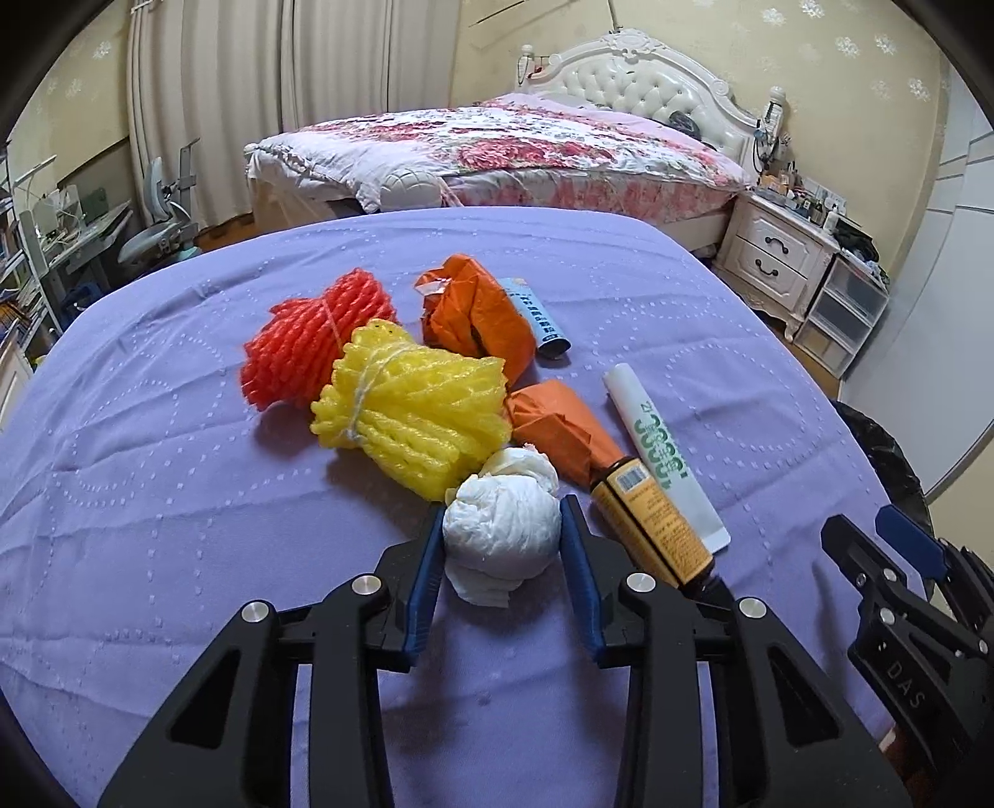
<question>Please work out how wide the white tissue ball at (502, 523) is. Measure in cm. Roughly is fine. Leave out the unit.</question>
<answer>3</answer>
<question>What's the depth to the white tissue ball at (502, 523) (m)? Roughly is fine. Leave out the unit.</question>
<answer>0.10</answer>
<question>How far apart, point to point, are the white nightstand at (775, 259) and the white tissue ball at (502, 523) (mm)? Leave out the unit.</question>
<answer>1859</answer>
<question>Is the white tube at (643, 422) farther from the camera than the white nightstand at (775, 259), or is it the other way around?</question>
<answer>white nightstand</answer>
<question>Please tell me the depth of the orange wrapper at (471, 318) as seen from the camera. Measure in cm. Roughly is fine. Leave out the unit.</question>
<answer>17</answer>
